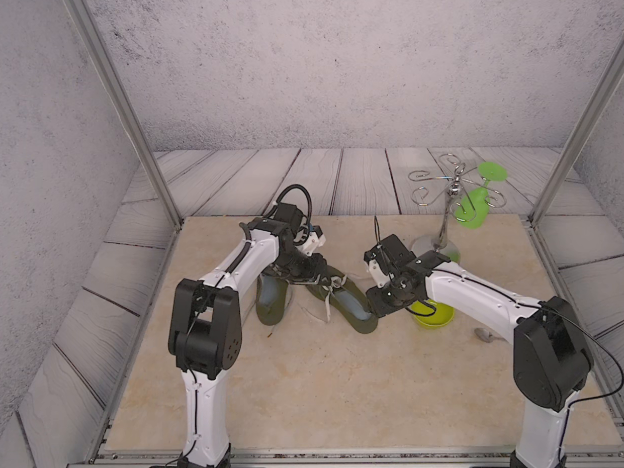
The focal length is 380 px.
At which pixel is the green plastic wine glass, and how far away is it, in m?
(476, 213), 1.020 m
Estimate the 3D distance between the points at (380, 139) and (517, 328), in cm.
69.9
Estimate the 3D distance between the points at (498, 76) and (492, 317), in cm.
65.9
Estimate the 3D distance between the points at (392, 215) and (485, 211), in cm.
31.7
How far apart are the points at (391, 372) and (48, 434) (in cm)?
70.4
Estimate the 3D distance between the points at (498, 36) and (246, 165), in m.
0.724
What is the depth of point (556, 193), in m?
1.157
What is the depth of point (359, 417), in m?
0.841
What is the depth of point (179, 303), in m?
0.555
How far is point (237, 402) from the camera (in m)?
0.869
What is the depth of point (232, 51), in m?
0.880
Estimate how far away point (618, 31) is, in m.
0.844
